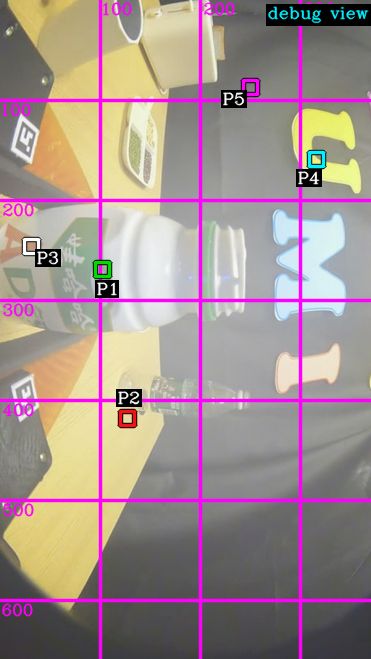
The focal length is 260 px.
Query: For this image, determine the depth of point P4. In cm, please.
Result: ~62.7 cm.
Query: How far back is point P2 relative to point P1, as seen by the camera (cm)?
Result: ~36.8 cm.
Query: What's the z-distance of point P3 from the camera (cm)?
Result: ~8.8 cm.
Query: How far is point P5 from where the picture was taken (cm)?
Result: ~58.1 cm.
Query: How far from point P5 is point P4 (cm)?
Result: ~36.6 cm.
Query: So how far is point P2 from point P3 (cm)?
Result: ~41.5 cm.
